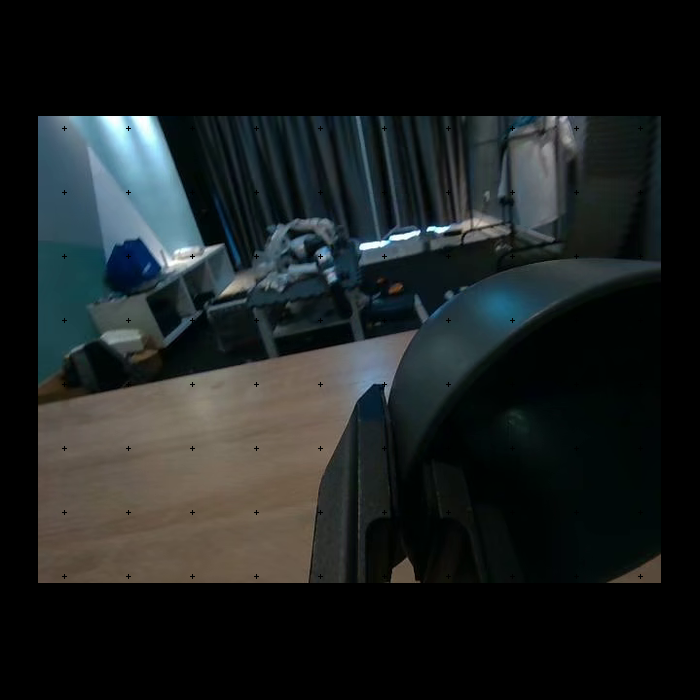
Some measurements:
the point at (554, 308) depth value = 0.067m
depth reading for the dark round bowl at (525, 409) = 0.137m
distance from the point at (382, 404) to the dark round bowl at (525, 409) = 0.074m
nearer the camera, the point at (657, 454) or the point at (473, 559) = The point at (473, 559)
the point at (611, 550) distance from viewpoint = 0.104m
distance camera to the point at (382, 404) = 0.088m
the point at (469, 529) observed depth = 0.064m
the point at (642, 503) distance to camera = 0.107m
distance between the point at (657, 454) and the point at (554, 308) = 0.076m
